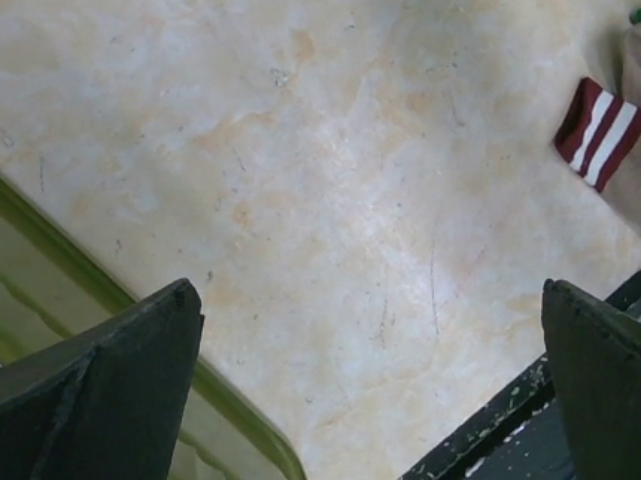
| lens-to-pixel (254, 111) distance (centimetres) | 36 |
| lens-to-pixel (430, 81) distance (centimetres) | 39 |
| lens-to-pixel (588, 134) distance (centimetres) | 42 |
| lens-to-pixel (248, 406) distance (centimetres) | 36 |
| lens-to-pixel (137, 158) distance (centimetres) | 34 |
